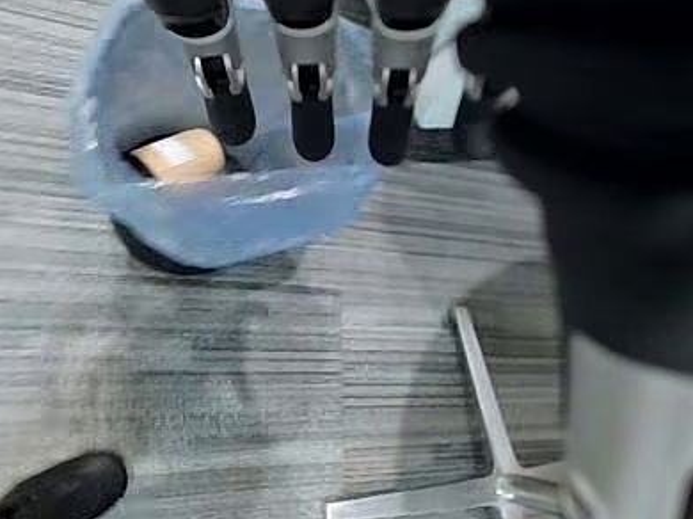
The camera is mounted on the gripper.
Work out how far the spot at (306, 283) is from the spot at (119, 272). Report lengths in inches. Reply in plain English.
The distance is about 7.9 inches.
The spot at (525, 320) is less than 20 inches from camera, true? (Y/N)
N
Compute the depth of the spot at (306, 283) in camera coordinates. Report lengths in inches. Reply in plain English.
Roughly 26.5 inches from the viewpoint.
